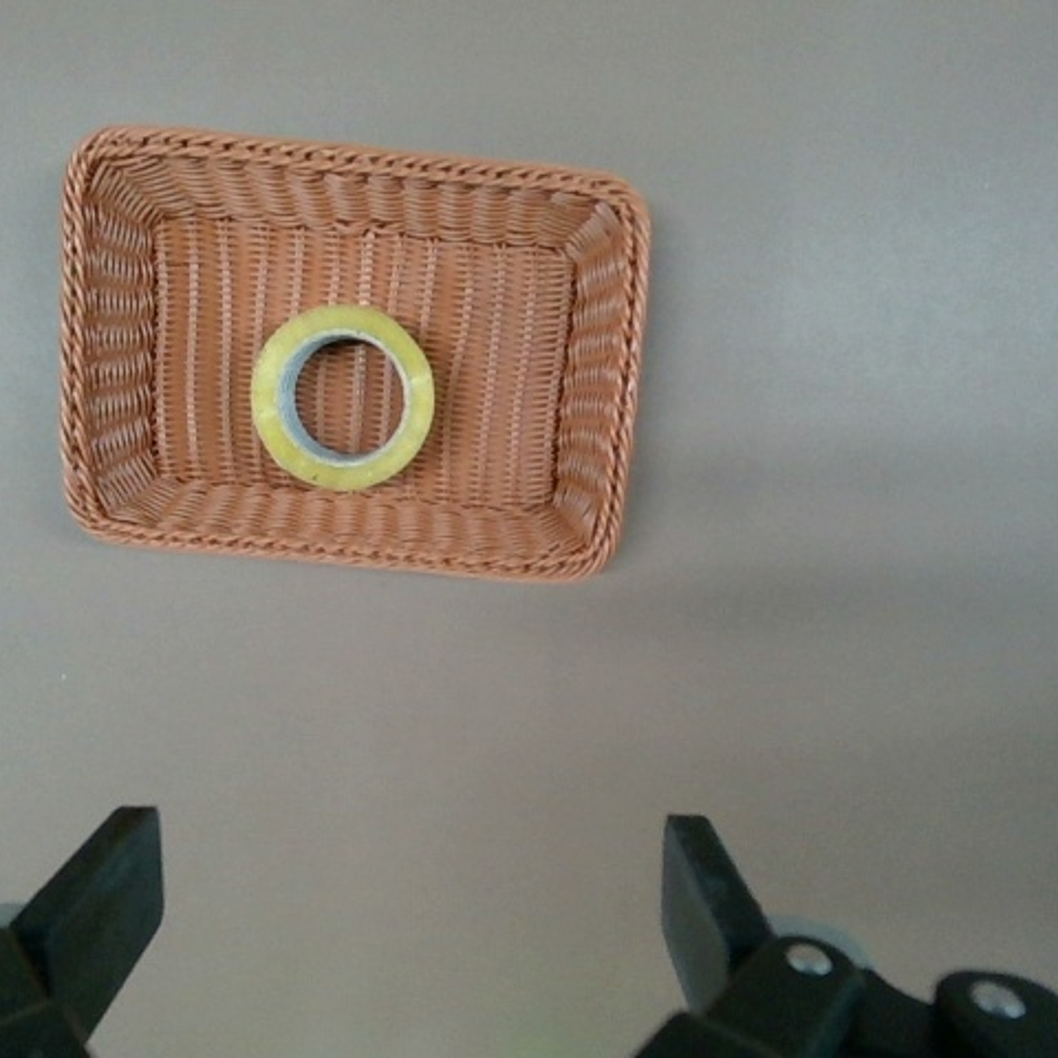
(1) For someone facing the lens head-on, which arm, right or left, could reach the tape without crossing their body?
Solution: Right
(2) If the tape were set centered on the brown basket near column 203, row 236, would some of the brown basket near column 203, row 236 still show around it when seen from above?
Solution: Yes
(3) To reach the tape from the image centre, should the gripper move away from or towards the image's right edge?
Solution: Away from
